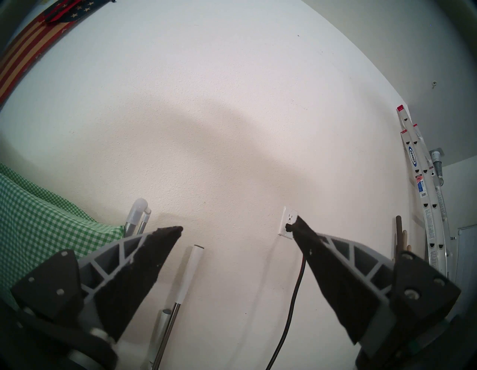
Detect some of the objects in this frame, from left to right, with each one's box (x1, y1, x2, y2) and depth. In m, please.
white plastic tube: [148, 309, 171, 364]; 0.422 m
white plastic tube: [176, 245, 204, 304]; 0.498 m
white electrical outlet: [278, 206, 297, 239]; 0.687 m
wooden tool handle: [395, 215, 404, 259]; 0.924 m

